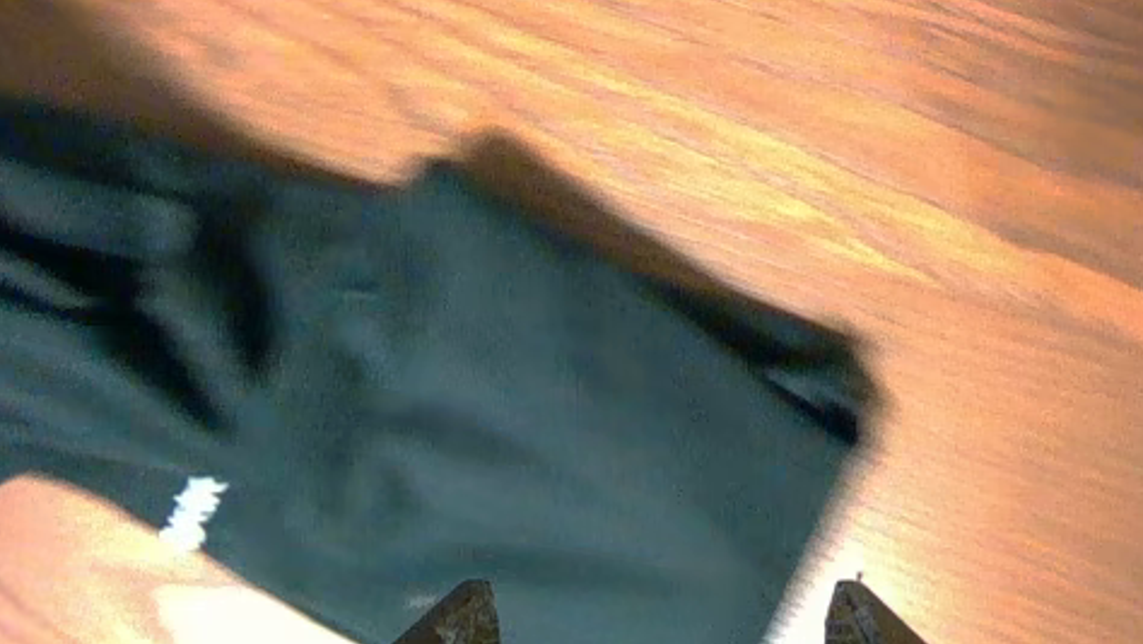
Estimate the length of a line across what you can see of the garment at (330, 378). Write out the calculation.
Physical size ≈ 17.0 cm
Endpoints: (250, 580), (407, 185)
Size in the image = √((407 - 250)² + (580 - 185)²) = 425 px
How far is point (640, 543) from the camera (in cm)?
27.7
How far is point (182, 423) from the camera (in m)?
0.299
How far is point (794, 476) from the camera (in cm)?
26.6
